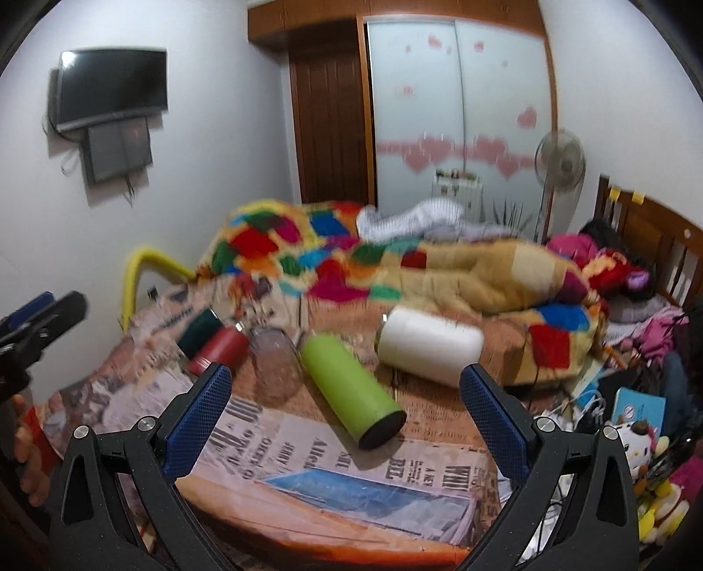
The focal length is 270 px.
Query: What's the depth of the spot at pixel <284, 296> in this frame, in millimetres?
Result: 693 millimetres.
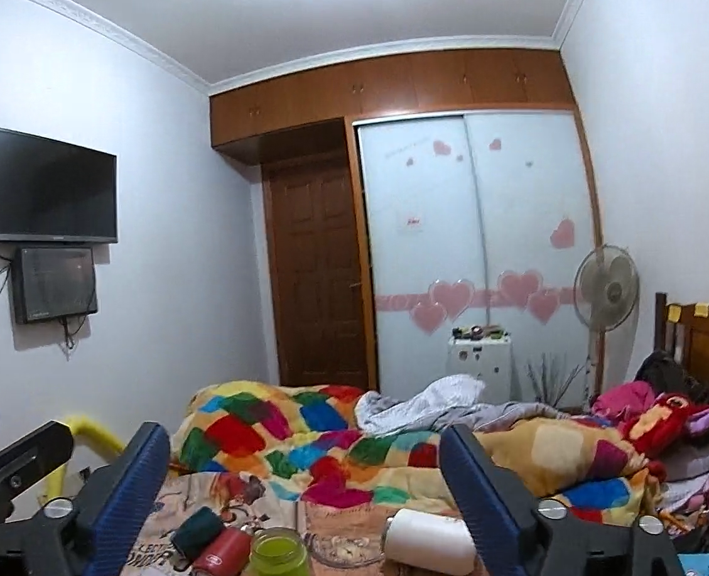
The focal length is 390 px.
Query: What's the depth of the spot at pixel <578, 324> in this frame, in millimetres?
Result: 2159 millimetres.
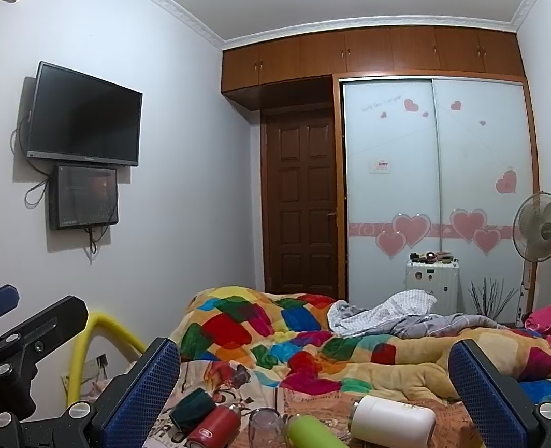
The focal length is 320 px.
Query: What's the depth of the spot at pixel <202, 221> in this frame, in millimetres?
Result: 2494 millimetres.
